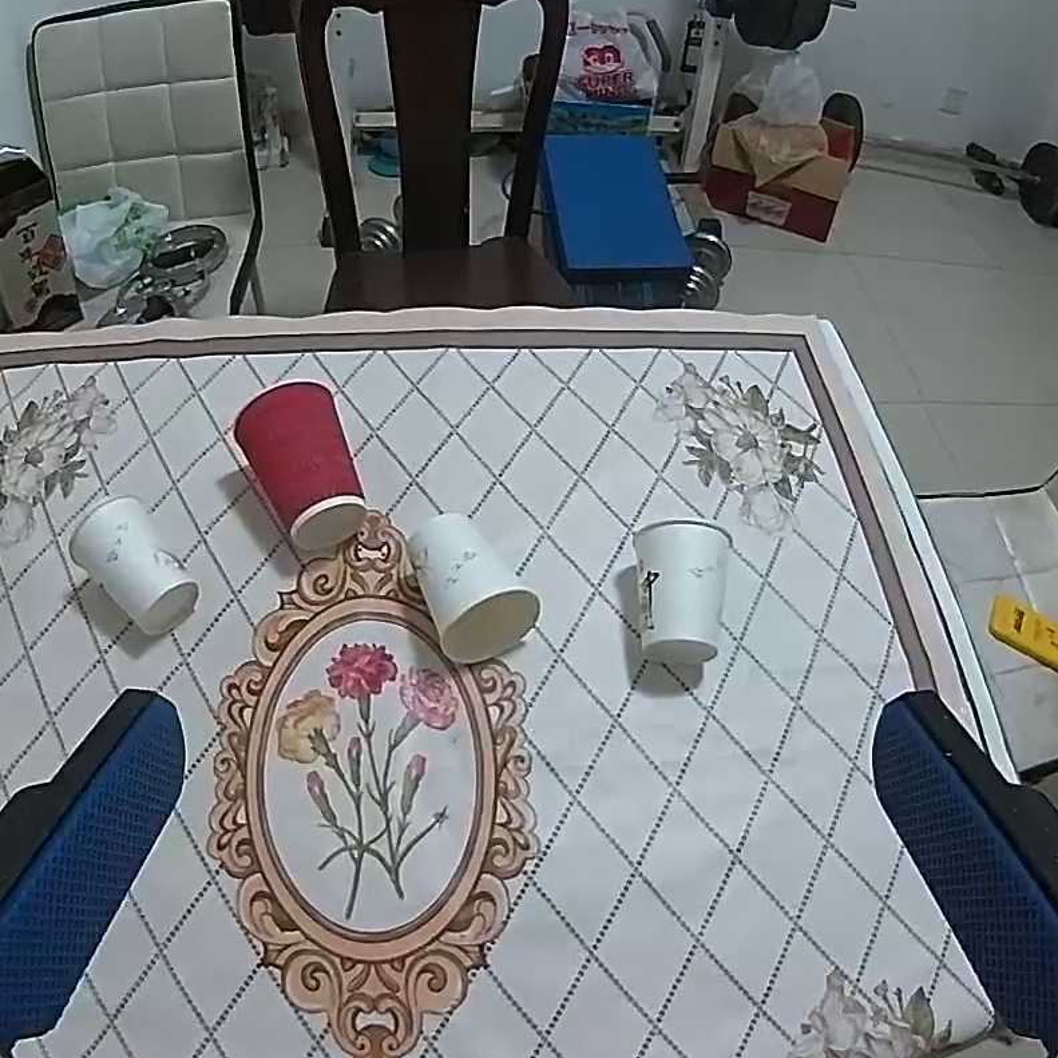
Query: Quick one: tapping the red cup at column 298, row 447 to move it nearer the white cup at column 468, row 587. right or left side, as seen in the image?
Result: left
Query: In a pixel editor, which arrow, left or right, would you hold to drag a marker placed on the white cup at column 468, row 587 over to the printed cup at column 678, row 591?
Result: right
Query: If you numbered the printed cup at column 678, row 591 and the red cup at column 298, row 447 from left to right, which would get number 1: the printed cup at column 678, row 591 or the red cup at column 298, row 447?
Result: the red cup
